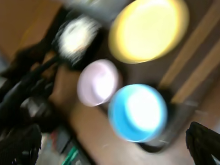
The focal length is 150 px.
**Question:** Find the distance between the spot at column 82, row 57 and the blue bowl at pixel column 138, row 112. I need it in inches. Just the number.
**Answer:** 9.3

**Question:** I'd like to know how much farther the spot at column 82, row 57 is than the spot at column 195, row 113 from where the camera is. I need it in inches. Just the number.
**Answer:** 6.9

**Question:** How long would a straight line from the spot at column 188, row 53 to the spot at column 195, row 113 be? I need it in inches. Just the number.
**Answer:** 5.0

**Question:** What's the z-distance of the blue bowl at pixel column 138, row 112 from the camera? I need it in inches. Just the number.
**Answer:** 14.0

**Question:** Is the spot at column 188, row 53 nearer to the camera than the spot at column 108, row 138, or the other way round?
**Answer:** spot at column 188, row 53

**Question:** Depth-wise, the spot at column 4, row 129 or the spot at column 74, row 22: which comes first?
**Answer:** spot at column 4, row 129

